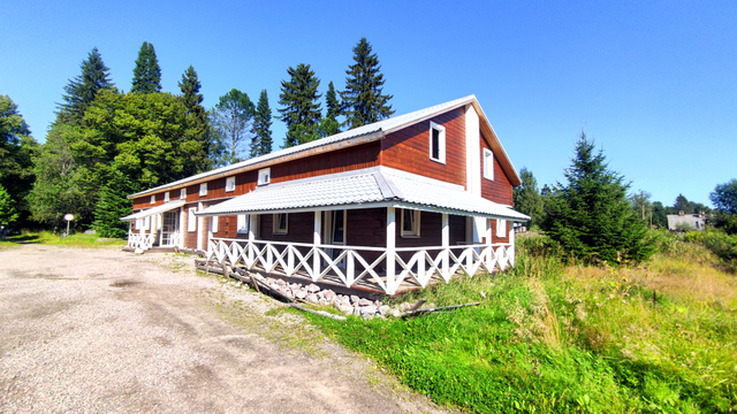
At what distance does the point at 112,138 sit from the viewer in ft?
106

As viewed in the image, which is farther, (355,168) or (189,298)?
(355,168)

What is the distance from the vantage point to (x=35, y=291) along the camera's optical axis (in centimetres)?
843

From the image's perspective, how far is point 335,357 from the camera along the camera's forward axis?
186 inches

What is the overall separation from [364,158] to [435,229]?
153 inches

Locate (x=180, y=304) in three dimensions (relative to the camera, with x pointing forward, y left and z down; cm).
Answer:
(747, 452, 233)

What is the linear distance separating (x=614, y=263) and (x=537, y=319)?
434 inches

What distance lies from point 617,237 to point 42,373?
1728 centimetres

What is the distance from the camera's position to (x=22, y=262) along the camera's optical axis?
14.2 meters

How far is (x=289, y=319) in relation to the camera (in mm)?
6539

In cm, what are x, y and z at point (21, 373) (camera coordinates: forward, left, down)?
(400, 446, 214)

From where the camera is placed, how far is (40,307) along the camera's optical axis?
6.95 meters

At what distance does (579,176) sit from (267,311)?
1500cm

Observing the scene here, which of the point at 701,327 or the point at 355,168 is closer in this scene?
the point at 701,327

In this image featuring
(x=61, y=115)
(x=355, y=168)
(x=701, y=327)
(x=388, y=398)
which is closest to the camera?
(x=388, y=398)

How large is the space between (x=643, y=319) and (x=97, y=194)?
4541cm

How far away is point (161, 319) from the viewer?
6.30 meters

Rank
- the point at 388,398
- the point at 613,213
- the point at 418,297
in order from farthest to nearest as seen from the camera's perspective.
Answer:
the point at 613,213 → the point at 418,297 → the point at 388,398

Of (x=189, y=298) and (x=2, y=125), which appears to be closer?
(x=189, y=298)

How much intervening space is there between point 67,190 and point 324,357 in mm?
42338

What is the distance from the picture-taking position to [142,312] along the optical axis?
673 cm

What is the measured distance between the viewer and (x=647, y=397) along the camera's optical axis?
3404 millimetres

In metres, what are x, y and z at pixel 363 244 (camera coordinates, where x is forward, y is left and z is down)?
(9.88, 0.16, 1.19)
